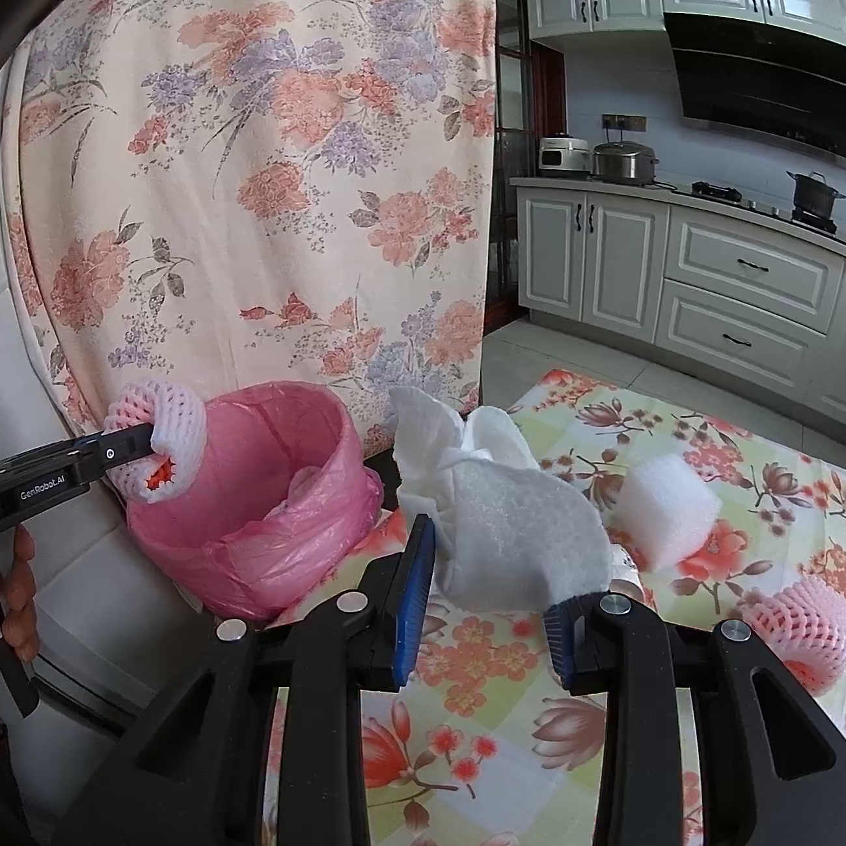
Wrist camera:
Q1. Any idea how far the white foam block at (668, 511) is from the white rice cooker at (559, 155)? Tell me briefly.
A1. 1.954 m

